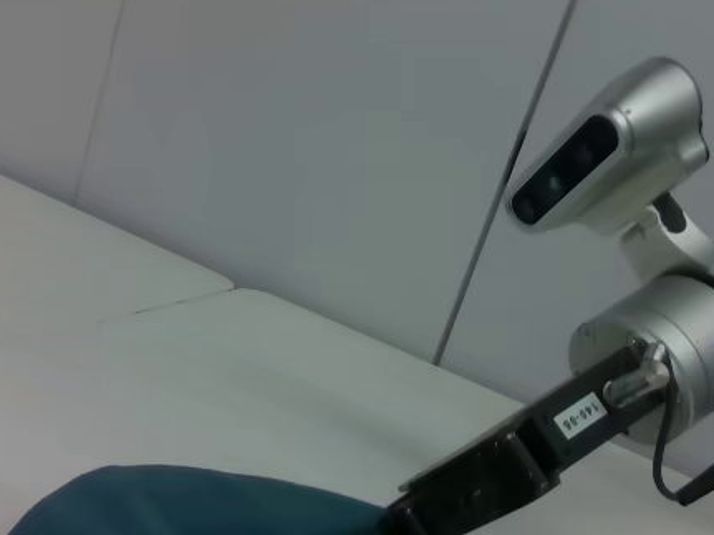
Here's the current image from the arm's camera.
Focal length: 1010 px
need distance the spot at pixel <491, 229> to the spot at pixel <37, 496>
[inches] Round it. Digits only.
19
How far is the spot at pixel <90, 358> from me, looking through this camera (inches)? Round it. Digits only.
24
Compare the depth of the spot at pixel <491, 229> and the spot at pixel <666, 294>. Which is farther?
spot at pixel <491, 229>
